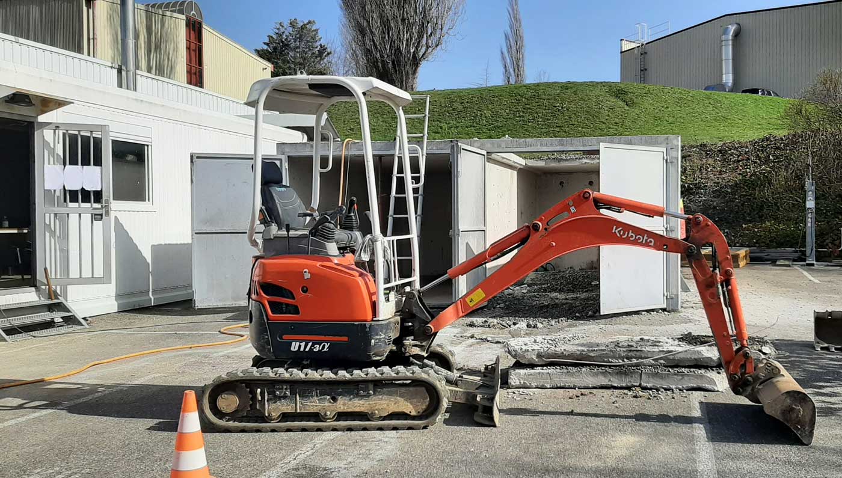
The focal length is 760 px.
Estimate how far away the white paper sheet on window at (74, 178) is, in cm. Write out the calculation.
Opposite edges: (73, 165), (73, 190)
Real size ~ 37.1 cm
Apparent size = 190 - 165 = 25 px
Distance = focal length * real size / apparent size = 760 * 37.1 / 25 = 1127.8 cm
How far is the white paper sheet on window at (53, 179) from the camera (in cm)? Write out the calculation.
Opposite edges: (53, 165), (53, 190)
Real size ~ 37.7 cm
Apparent size = 190 - 165 = 25 px
Distance = focal length * real size / apparent size = 760 * 37.7 / 25 = 1146.1 cm
